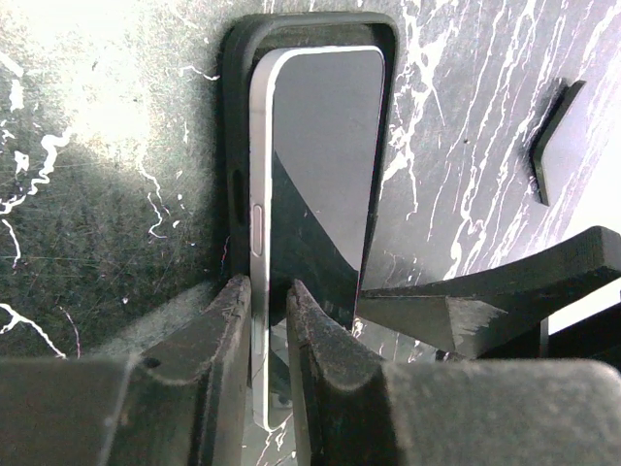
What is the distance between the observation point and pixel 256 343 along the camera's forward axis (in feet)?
0.50

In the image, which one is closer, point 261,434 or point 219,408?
point 219,408

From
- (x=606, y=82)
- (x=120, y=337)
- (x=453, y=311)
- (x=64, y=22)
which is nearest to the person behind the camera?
(x=64, y=22)

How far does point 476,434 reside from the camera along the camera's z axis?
0.03 meters

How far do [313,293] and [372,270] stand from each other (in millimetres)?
82

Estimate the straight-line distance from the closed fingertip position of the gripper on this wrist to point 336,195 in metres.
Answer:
0.04

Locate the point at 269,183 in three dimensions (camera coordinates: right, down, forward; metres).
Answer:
(-0.013, -0.015, 0.128)

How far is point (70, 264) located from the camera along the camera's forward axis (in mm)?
111

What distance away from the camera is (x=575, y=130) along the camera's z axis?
1.369 feet

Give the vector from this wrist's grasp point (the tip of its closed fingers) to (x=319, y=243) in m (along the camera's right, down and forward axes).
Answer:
(0.019, -0.015, 0.011)

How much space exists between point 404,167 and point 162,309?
0.463 feet

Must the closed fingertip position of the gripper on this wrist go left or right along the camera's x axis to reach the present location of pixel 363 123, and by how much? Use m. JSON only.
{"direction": "right", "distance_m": 0.035}

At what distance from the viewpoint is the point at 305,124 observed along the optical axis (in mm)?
131

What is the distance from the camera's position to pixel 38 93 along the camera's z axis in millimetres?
90

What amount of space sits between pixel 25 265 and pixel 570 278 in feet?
0.61

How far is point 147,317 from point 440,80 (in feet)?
0.57

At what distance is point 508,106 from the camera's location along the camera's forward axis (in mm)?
287

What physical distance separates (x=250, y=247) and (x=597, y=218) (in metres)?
0.65

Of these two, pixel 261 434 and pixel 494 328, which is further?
pixel 261 434

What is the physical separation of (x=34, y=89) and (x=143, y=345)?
0.294 feet

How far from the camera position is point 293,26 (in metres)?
0.13

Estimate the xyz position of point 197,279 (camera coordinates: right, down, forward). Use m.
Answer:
(-0.041, 0.017, 0.148)

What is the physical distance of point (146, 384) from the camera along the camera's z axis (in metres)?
0.04

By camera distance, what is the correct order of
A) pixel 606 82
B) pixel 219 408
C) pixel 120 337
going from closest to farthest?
pixel 219 408
pixel 120 337
pixel 606 82

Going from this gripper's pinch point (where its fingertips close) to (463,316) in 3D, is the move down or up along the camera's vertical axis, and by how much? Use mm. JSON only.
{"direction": "down", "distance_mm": 21}

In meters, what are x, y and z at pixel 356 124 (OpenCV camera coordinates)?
(0.016, -0.039, 0.153)

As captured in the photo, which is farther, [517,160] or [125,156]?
[517,160]
